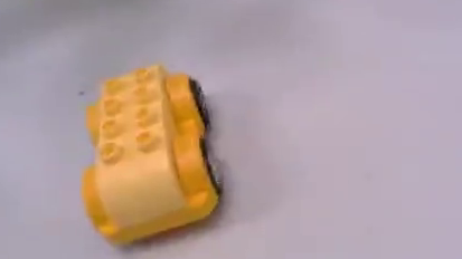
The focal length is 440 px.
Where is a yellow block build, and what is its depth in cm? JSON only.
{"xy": [152, 182], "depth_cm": 18.1}
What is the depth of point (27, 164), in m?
0.27
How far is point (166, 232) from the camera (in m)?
0.21
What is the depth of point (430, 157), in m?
0.20
